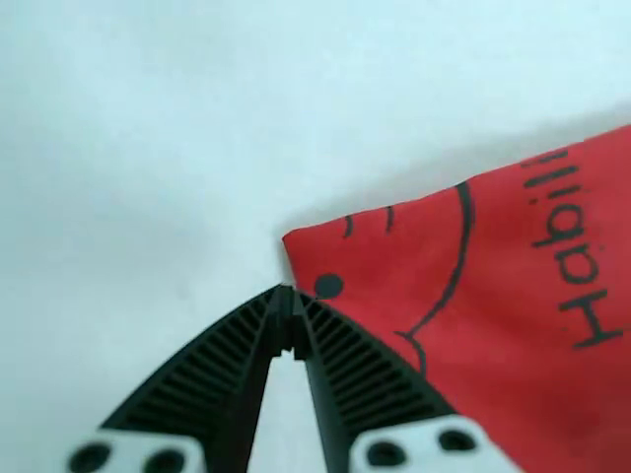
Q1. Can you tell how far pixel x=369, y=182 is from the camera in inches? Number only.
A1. 6.5

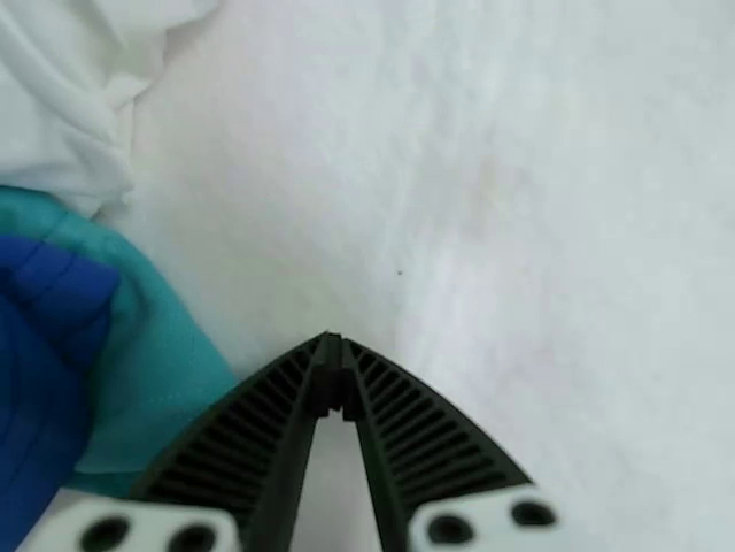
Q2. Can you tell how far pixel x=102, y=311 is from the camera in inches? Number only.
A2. 5.3

